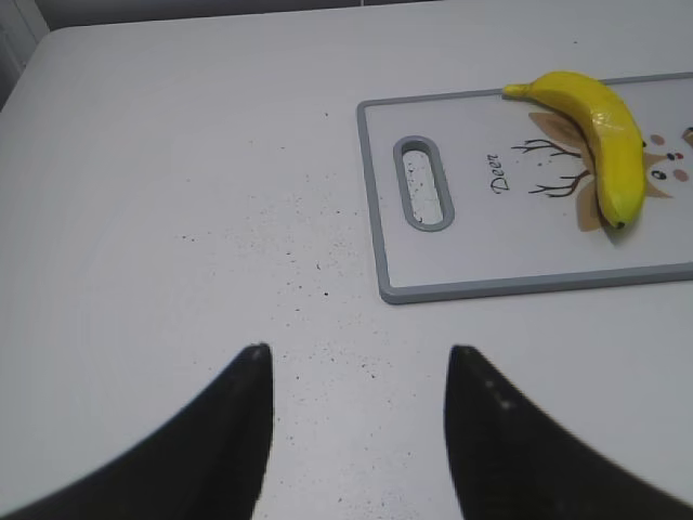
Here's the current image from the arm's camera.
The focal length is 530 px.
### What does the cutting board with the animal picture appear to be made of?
It appears to be made of plastic.

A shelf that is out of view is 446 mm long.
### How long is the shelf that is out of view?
446 mm

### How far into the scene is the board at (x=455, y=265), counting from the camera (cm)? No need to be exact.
About 40 centimeters

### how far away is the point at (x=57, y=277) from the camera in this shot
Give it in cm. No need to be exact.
About 42 centimeters

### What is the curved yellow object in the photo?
It is a banana.

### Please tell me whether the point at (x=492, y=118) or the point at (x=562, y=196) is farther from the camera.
The point at (x=492, y=118)

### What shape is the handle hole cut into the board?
It is a long oval with rounded ends.

